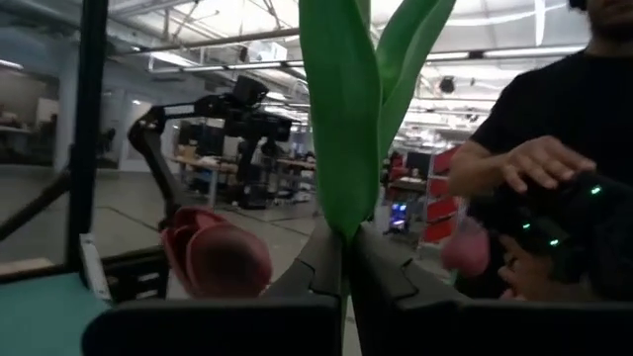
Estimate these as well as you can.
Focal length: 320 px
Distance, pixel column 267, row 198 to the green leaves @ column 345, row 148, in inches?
225.6
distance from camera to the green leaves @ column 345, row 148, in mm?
90
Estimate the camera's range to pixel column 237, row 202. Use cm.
537.0
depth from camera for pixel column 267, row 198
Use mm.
5737
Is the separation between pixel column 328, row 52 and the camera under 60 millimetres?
No.
